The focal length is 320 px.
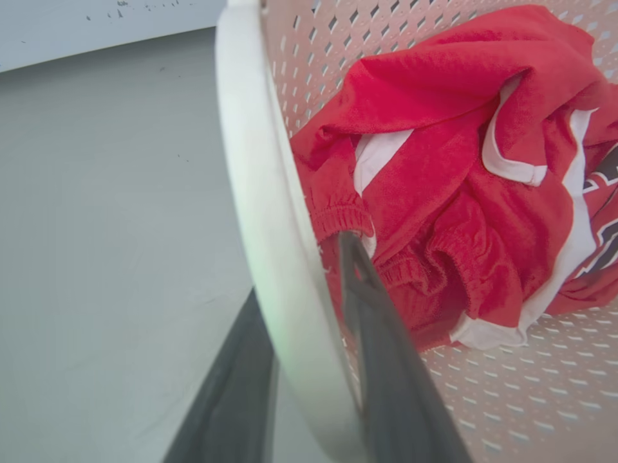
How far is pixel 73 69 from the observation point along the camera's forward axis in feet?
1.017

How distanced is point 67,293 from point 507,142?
35.8 centimetres

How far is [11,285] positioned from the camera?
0.277 metres

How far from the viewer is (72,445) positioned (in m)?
0.259

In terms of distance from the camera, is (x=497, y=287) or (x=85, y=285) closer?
(x=497, y=287)

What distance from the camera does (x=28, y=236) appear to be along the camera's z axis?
28.5 centimetres

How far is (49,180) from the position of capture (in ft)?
0.963

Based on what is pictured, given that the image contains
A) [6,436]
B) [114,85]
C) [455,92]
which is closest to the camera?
[455,92]

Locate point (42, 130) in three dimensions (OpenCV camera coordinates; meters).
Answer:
(-0.252, -0.095, 0.300)

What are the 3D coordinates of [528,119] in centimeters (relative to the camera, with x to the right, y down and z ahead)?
(12.5, -6.4, 16.8)

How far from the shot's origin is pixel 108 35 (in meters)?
0.272

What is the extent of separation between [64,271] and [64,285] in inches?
0.46

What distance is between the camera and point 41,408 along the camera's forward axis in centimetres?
26.3

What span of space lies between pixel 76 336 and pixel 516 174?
358 mm

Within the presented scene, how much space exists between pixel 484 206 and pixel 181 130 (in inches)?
10.79

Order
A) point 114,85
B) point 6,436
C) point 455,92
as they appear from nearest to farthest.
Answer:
point 455,92 → point 6,436 → point 114,85

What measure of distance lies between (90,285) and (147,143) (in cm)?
13.8

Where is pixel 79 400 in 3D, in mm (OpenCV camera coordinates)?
(-189, 140, 267)

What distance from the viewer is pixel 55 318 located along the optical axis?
27.5 cm

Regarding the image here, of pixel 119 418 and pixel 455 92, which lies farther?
pixel 119 418

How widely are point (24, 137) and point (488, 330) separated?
1.381ft

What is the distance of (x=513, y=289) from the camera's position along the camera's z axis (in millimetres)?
188
